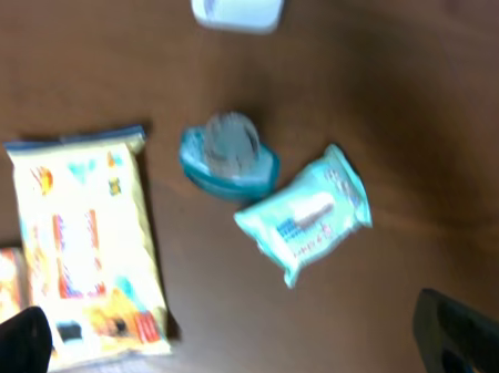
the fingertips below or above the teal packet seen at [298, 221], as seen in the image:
below
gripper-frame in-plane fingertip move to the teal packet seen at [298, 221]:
7.1 cm to the right / 8.9 cm down
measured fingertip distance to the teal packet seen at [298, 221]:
25.2 cm
